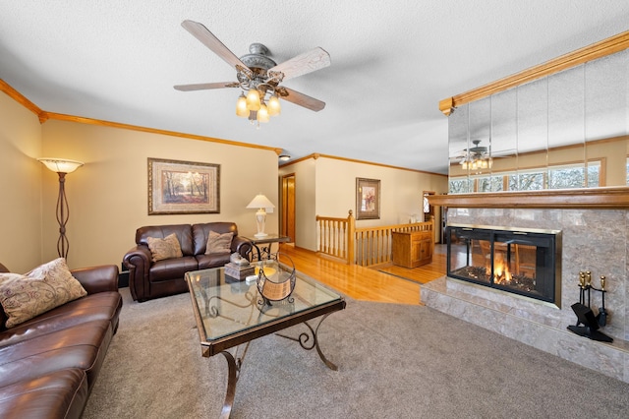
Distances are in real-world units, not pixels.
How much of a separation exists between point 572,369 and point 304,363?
1984 millimetres

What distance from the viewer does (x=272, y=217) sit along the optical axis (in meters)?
5.15

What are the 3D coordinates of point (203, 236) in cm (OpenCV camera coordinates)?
(-176, 43, 381)

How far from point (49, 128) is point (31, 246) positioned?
5.19ft

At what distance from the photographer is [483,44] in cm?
180

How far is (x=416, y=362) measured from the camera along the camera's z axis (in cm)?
182

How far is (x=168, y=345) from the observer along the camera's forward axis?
2037mm

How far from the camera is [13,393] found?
3.22 ft

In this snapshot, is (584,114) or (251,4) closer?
(251,4)

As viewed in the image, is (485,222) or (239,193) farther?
(239,193)

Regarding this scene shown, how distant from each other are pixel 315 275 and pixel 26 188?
3.91 metres

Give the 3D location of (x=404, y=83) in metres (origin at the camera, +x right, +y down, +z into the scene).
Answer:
(0.89, -1.25, 2.37)

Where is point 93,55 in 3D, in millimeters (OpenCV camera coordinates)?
(-1804, -1258, 1959)

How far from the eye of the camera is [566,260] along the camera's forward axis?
81.8 inches

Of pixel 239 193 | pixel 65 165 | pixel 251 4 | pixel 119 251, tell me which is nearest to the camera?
pixel 251 4

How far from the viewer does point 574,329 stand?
6.20 ft

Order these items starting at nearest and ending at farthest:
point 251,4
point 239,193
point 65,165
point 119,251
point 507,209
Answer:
point 251,4
point 507,209
point 65,165
point 119,251
point 239,193

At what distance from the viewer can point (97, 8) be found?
1496 mm

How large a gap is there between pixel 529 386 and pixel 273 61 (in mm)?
2982

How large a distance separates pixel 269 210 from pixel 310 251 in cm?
199

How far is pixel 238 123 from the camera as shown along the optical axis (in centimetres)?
358

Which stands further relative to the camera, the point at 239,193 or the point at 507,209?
the point at 239,193

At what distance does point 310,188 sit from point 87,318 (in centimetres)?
452
